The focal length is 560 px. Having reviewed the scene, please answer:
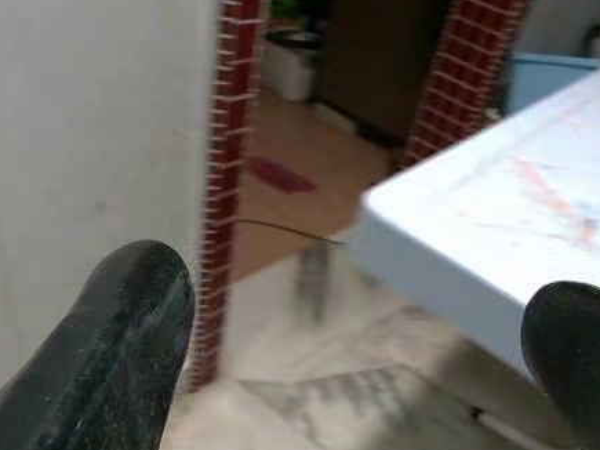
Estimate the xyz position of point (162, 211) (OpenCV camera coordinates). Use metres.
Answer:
(-0.199, -0.019, 0.824)

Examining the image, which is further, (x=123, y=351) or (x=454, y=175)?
(x=454, y=175)

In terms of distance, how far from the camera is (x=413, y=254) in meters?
0.336

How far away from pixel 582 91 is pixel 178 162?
21.09 inches

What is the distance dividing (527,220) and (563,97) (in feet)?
1.072

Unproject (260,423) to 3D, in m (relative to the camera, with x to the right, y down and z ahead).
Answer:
(-0.076, 0.369, 1.035)

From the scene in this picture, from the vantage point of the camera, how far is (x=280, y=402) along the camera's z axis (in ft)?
3.549

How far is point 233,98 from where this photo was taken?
0.779 metres

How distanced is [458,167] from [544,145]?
0.124m

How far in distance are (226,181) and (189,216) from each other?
7.8 cm

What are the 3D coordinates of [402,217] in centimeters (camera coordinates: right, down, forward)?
(6.3, -0.5, 34.6)

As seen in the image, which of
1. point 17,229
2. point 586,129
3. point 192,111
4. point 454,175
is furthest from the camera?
point 192,111

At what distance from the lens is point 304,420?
1057 millimetres

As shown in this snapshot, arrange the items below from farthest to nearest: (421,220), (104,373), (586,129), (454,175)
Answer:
(586,129)
(454,175)
(421,220)
(104,373)

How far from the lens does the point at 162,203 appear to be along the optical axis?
0.815 meters

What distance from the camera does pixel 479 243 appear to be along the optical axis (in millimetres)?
338

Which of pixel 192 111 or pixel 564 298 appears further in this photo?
pixel 192 111

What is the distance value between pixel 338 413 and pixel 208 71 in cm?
68.6

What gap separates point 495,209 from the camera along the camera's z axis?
37.7 cm

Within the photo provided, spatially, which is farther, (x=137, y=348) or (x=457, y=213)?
(x=457, y=213)

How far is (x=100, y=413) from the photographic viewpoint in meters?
0.062

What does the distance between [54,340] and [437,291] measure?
0.287m

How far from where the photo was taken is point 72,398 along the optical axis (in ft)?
0.199
